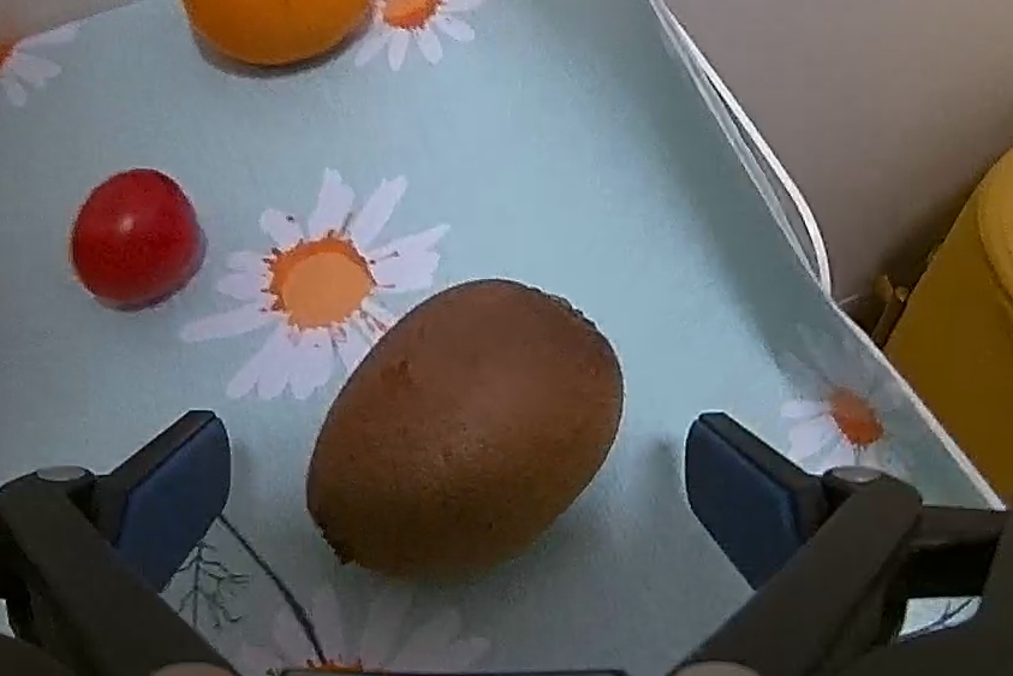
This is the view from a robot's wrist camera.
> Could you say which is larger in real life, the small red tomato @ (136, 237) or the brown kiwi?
the brown kiwi
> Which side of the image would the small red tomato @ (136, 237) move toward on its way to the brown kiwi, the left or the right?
right
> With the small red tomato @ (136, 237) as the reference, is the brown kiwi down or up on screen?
down
